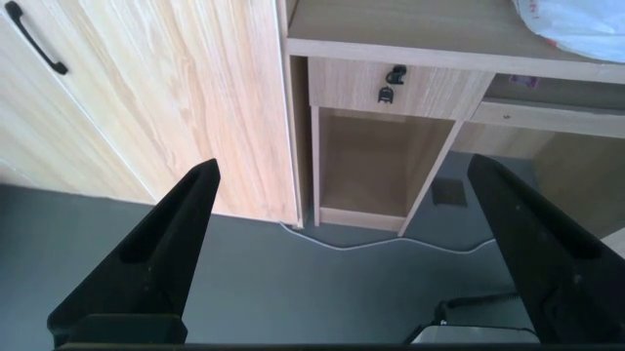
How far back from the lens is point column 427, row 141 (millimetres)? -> 848
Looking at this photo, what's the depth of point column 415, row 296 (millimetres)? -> 1005
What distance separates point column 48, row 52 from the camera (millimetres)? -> 588
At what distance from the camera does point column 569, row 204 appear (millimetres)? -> 1043
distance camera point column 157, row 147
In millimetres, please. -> 794
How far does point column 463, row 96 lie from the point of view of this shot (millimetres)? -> 558
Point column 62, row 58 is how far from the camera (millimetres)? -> 596
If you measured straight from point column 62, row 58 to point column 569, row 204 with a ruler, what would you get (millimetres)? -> 1375
